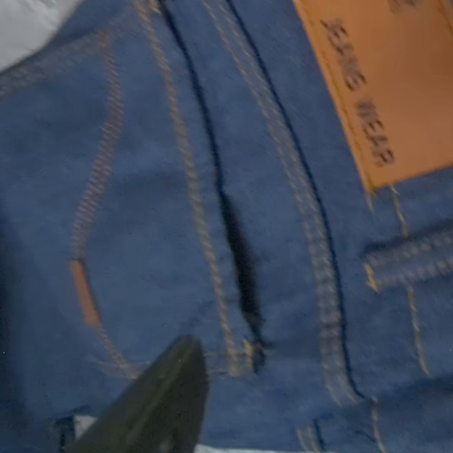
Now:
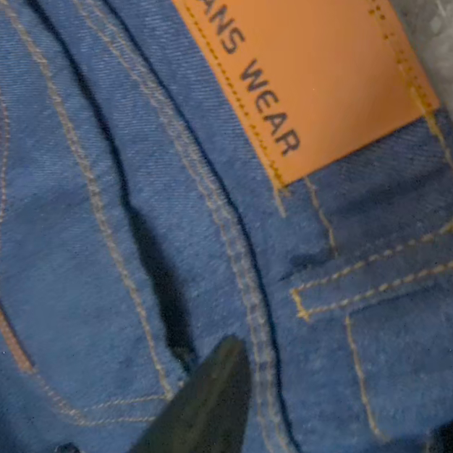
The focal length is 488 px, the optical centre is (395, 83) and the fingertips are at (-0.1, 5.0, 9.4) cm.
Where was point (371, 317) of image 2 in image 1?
[429, 287]
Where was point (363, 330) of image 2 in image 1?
[421, 296]
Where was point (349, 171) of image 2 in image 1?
[427, 182]
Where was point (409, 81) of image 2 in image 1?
out of view
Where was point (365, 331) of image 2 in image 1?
[422, 297]
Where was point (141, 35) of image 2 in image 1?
[273, 65]
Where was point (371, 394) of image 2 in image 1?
[424, 342]
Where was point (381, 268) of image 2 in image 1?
[443, 251]
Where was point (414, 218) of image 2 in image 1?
out of view
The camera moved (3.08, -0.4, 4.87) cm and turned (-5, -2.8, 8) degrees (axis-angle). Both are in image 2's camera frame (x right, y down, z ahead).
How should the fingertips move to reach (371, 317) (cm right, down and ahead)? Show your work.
In image 1: (429, 287)
Lens distortion: small
With the camera's turn undone = (429, 287) rotated by (5, 2.8, -8) degrees = (476, 232)
Shift in x = 476 − 371 = 105 px
Pixels from centre = 476 − 395 = 81 px
Depth = (focal length × move right − pixels from centre × move ahead) / shift = (488 × 3.08 − 81 × 4.87) / 105 = (1503.04 − 394.47) / 105 = 1108.57 / 105 = 10.6 cm
Right of the camera ≈ -0.5 cm
Down from the camera ≈ 4.8 cm
From the fingertips = (right, down, depth) − fingertips = (-0.5, 4.8, 10.6) − (-0.1, 5.0, 9.4) = (-0.4, -0.2, 1.2) cm
Would closing now pinch that exact spot? maybe
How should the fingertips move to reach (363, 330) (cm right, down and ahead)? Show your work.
In image 1: (421, 296)
Lens distortion: small
With the camera's turn undone = (421, 296) rotated by (5, 2.8, -8) degrees = (469, 241)
Shift in x = 469 − 363 = 106 px
Pixels from centre = 469 − 395 = 74 px
Depth = (focal length × move right − pixels from centre × move ahead) / shift = (488 × 3.08 − 74 × 4.87) / 106 = (1503.04 − 360.38) / 106 = 1142.66 / 106 = 10.8 cm
Right of the camera ≈ -0.7 cm
Down from the camera ≈ 5.1 cm
From the fingertips = (right, down, depth) − fingertips = (-0.7, 5.1, 10.8) − (-0.1, 5.0, 9.4) = (-0.6, 0.1, 1.4) cm
Would closing now pinch that exact spot? maybe
